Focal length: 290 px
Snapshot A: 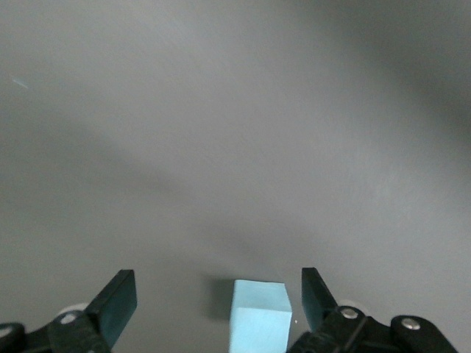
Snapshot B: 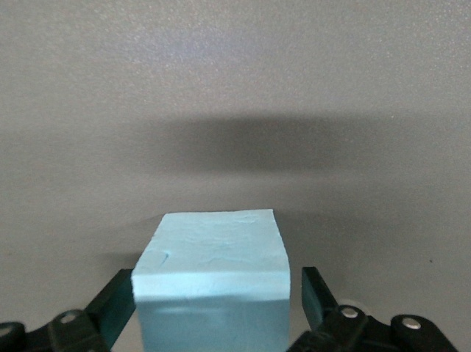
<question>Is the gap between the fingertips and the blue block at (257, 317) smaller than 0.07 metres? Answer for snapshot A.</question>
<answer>no</answer>
